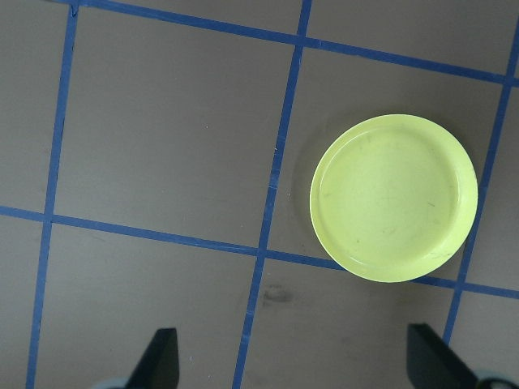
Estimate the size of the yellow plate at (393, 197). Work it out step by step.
True span ≈ 18.5 cm
Opposite edges: (394, 114), (394, 282)
Span in pixels = 282 − 114 = 168 px
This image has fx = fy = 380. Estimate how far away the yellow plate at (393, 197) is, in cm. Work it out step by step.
Depth = focal length × true span ÷ span in pixels = 380 × 18.5 ÷ 168 = 41.8 cm
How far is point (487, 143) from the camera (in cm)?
41.5
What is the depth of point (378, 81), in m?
0.404
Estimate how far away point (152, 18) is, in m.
0.392
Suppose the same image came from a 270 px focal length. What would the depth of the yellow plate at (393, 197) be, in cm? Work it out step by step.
Depth = focal length × true span ÷ span in pixels = 270 × 18.5 ÷ 168 = 29.7 cm
